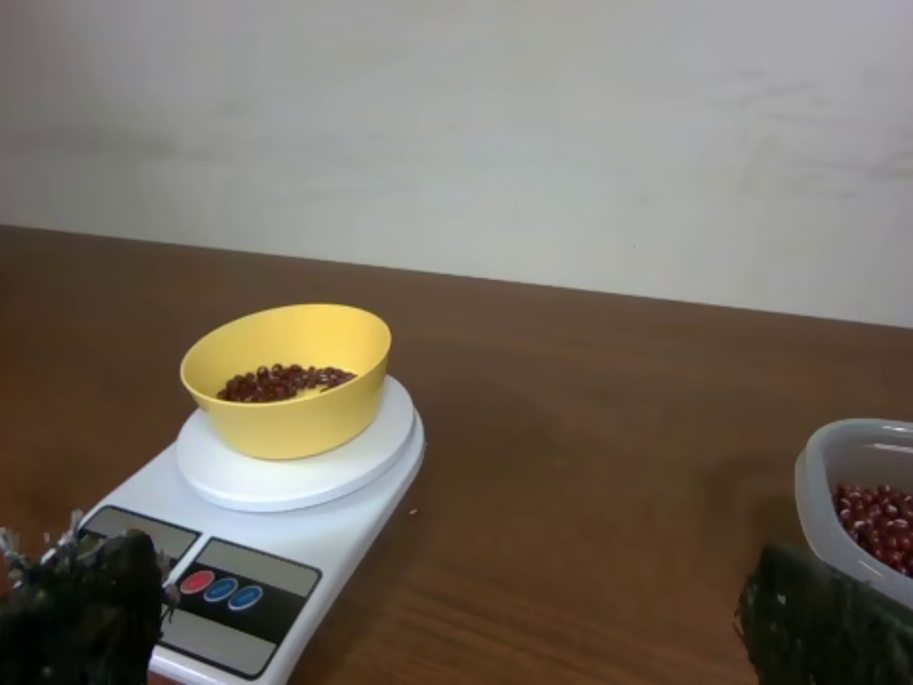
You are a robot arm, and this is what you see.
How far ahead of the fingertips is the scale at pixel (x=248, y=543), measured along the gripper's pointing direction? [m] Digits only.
0.167
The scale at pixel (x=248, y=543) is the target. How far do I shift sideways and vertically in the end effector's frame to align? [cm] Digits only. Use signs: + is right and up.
[-10.8, -15.0]
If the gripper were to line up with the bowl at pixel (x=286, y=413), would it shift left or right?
left
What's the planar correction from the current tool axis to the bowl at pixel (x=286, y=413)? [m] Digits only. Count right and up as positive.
[-0.089, -0.090]
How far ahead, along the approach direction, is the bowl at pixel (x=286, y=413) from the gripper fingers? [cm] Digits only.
19.4
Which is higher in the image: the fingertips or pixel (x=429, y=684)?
the fingertips
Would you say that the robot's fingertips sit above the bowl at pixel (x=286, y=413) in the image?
no
